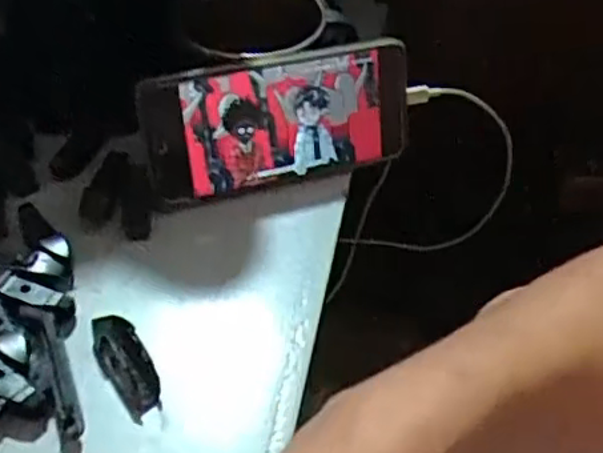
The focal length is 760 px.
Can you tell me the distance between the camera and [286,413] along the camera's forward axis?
35.6 centimetres

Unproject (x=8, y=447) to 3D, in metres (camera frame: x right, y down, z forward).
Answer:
(-0.130, 0.097, 0.337)

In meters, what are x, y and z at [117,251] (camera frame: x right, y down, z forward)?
(-0.101, 0.014, 0.420)

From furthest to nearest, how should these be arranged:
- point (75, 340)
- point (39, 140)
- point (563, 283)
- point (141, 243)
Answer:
point (39, 140) > point (141, 243) > point (75, 340) > point (563, 283)

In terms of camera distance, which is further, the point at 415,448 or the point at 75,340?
the point at 75,340

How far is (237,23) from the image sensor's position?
1.629 feet

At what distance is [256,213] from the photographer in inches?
17.55

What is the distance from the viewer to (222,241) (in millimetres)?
435

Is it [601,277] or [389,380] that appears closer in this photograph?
[389,380]

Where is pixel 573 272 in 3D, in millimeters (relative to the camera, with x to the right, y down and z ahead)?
(123, 21, 345)

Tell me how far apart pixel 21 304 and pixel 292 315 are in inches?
5.33

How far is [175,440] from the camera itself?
347 millimetres

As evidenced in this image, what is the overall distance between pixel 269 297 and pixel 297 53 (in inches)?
5.50

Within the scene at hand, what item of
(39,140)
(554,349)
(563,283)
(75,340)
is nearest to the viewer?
(554,349)

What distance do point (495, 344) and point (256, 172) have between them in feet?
0.66

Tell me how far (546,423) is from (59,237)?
0.26 meters

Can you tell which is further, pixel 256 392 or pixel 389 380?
pixel 256 392

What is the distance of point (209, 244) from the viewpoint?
0.43m

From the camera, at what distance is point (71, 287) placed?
39.6 centimetres

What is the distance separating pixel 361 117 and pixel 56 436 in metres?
0.24

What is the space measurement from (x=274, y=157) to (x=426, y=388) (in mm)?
214

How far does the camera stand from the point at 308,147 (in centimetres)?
45.4

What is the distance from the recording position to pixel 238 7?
1.611 ft
